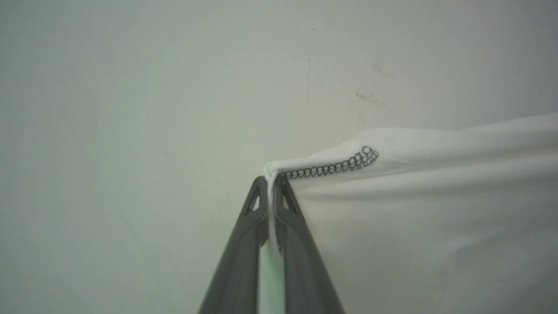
### What's the camera's distance to the surface at (38, 191)?
16.6 centimetres.

### How far back from the lens is the surface at (164, 142)?
15.5 centimetres.

### I'd like to know the distance between the surface at (72, 182) and the surface at (164, 142).
8.1 centimetres.

